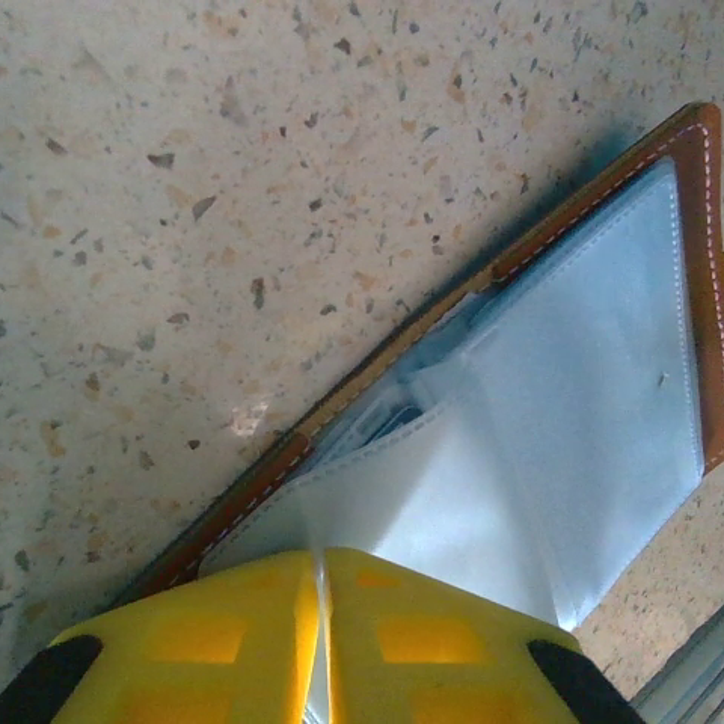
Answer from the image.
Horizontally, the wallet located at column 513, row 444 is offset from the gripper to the right.
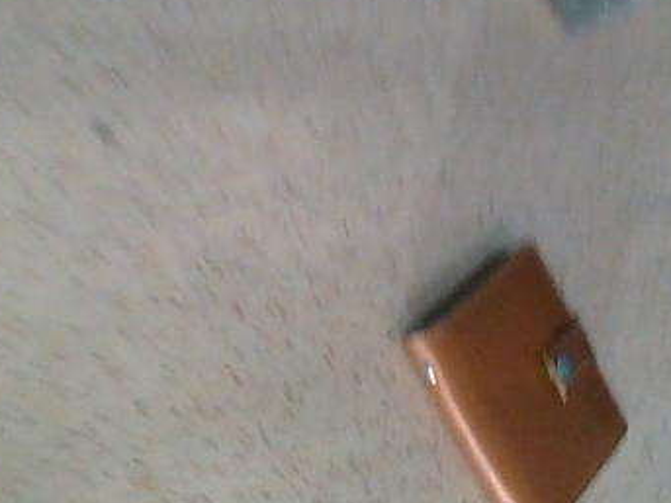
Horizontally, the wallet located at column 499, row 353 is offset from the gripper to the right.
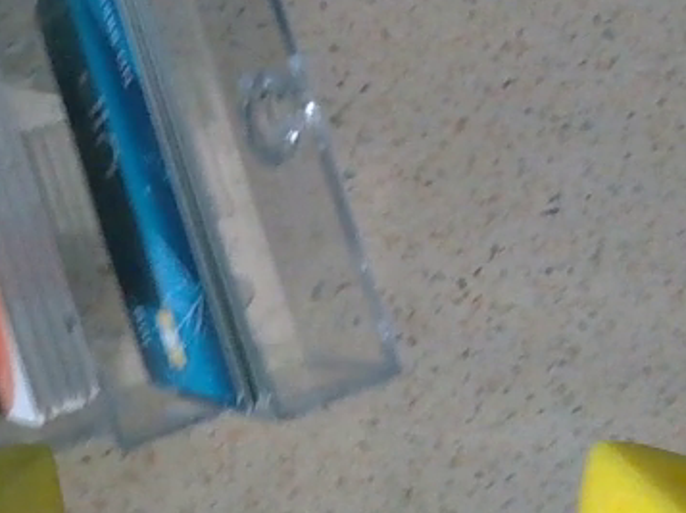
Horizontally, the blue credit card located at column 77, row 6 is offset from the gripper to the left.
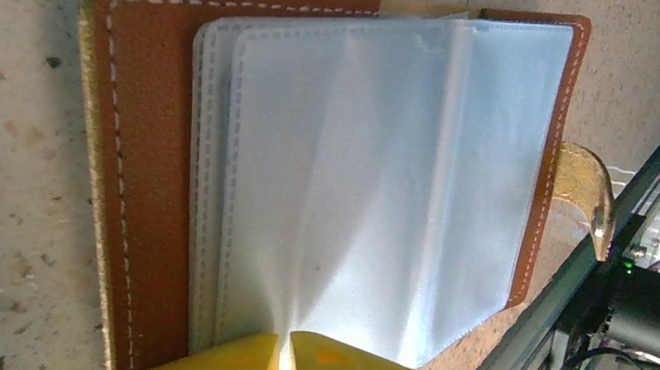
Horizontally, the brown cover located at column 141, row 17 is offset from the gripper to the left.
